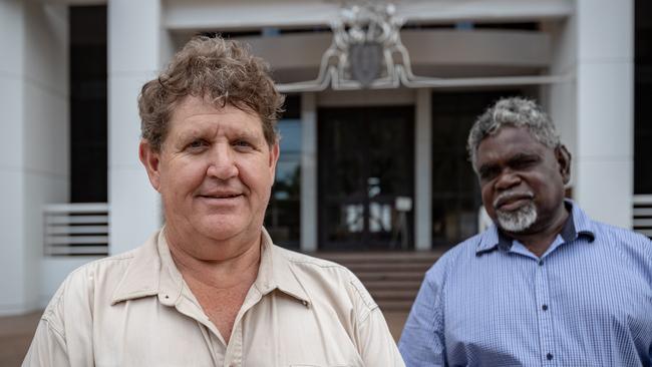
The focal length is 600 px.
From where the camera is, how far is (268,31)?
13.4m

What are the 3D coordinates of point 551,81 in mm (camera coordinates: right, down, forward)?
(3706, -1675, 9875)

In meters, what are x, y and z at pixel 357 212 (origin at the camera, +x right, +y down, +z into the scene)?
(0.75, 0.68, 14.26)

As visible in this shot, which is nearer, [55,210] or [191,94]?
[191,94]

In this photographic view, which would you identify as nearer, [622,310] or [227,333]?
[227,333]

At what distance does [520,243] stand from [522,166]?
0.96ft

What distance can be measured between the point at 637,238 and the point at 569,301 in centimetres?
36

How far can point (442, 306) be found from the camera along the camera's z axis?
2.30m

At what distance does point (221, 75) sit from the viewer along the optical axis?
1446 millimetres

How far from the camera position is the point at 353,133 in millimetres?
14148

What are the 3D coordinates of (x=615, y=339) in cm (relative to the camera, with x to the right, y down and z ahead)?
(97, 52, 202)

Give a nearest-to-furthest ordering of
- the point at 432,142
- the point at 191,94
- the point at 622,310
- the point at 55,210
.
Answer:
the point at 191,94
the point at 622,310
the point at 55,210
the point at 432,142

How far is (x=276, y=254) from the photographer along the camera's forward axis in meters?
1.65

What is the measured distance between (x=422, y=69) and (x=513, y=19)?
7.72 ft

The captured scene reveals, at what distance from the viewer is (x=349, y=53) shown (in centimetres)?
983

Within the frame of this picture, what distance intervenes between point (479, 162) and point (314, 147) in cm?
1169

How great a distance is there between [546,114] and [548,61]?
9942 mm

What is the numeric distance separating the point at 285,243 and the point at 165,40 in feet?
19.8

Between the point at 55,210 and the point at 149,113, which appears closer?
the point at 149,113

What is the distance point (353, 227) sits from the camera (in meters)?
14.2

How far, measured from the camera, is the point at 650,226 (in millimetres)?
9859

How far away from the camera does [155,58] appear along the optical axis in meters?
9.53

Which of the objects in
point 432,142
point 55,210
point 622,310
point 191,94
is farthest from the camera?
point 432,142
